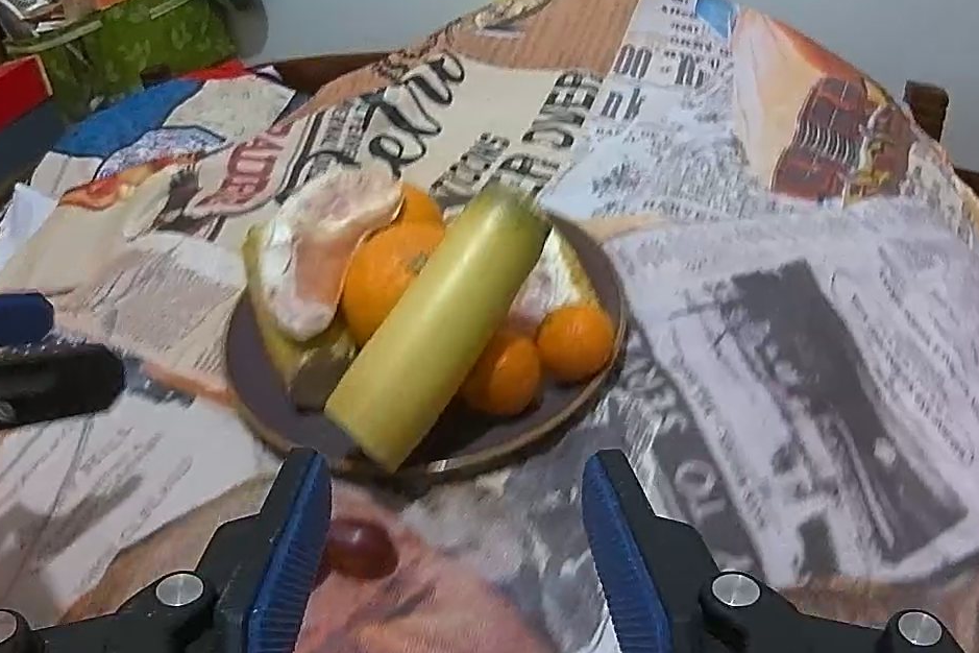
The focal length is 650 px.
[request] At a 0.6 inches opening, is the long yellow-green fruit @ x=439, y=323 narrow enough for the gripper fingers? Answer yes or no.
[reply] No
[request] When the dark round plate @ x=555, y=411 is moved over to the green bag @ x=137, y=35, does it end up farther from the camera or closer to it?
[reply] Farther
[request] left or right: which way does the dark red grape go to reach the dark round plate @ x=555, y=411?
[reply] Right
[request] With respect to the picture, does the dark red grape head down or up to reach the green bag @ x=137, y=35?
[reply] Up
